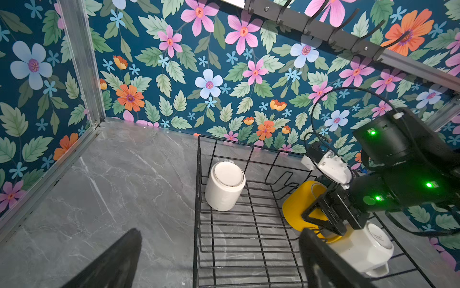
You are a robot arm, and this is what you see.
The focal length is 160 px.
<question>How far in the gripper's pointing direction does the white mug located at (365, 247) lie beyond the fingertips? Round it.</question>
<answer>0.13m.</answer>
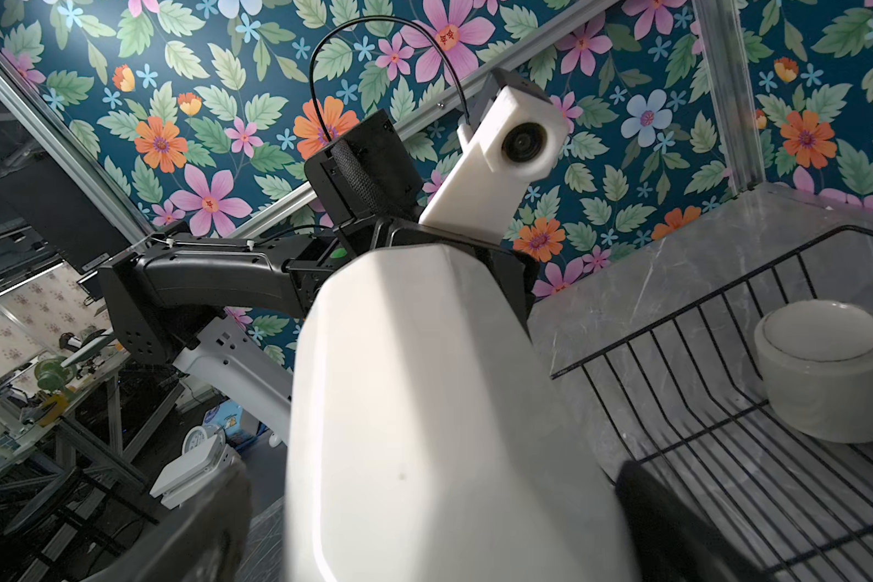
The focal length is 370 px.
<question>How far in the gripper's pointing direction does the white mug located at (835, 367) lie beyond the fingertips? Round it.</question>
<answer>0.16m.</answer>
